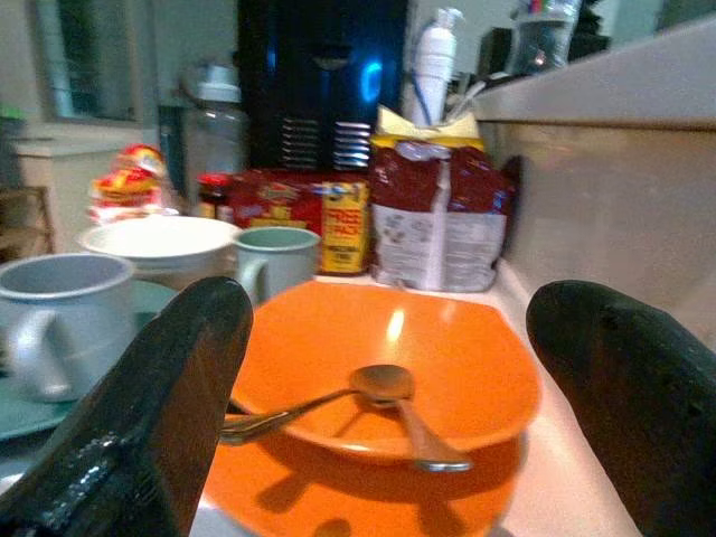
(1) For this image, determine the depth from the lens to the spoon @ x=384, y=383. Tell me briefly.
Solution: Maybe 304 mm.
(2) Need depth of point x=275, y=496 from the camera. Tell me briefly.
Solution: 226 mm, roughly.
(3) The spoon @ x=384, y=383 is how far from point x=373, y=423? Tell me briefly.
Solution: Around 32 mm.
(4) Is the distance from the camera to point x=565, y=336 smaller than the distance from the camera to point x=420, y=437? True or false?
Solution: True.
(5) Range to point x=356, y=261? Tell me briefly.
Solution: It's roughly 549 mm from the lens.
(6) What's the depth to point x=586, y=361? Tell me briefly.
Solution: Around 82 mm.
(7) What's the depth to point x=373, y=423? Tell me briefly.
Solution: Roughly 279 mm from the viewpoint.
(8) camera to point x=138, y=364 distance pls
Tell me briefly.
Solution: The camera is 65 mm from point x=138, y=364.
